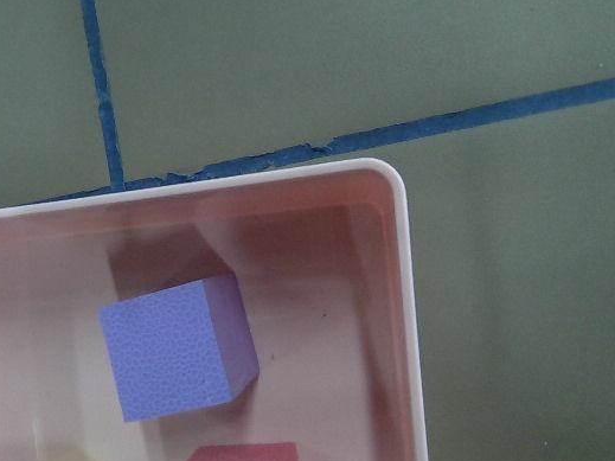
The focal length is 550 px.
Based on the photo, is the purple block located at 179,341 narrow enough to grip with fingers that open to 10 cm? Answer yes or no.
yes

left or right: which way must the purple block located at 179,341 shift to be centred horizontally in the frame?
right

